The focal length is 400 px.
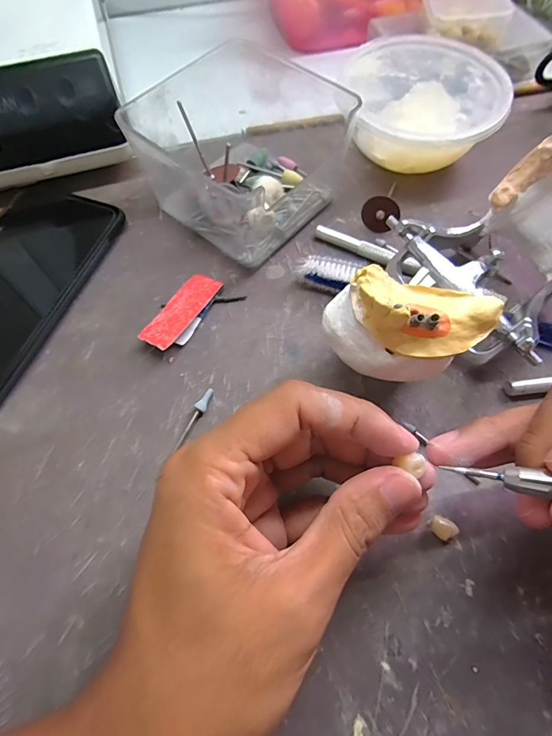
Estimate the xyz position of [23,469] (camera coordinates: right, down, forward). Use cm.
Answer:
(-12.1, 4.9, 19.3)

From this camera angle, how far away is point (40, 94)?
22.5cm

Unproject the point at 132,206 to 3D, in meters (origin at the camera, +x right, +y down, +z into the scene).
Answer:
(-0.095, -0.107, 0.267)

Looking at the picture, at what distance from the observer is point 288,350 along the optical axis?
0.22m

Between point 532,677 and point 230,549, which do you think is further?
point 532,677

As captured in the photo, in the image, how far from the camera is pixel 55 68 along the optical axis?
0.740ft

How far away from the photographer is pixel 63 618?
0.17 m

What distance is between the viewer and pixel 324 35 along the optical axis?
33.4cm

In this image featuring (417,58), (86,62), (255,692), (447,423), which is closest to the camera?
(255,692)

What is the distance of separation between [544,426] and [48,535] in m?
0.20

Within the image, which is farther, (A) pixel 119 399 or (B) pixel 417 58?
(B) pixel 417 58

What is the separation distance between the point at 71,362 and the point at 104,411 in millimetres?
37

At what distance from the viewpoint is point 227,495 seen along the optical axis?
0.405 feet

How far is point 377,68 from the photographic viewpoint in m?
0.26

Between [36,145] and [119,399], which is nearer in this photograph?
[119,399]

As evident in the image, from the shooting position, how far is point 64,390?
21.1cm

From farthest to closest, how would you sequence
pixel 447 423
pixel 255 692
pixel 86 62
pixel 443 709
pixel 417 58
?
pixel 417 58 → pixel 86 62 → pixel 447 423 → pixel 443 709 → pixel 255 692

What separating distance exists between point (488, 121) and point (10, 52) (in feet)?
0.90

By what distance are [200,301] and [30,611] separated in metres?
0.16

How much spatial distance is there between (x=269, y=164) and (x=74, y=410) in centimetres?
19.7

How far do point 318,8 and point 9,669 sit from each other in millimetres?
453

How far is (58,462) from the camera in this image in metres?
0.20

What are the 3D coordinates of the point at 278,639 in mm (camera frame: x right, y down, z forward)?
(1, 74, 109)
